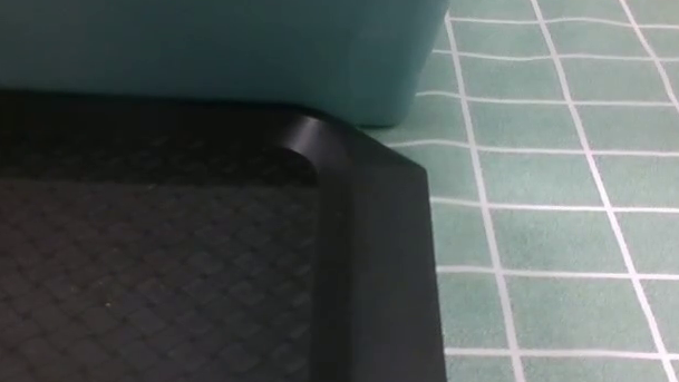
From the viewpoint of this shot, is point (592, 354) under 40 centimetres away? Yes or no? yes
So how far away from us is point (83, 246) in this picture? 34.7 centimetres
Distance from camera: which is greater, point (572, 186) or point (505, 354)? point (572, 186)
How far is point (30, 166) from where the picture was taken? 38.2 centimetres
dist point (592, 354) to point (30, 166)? 21.4 centimetres
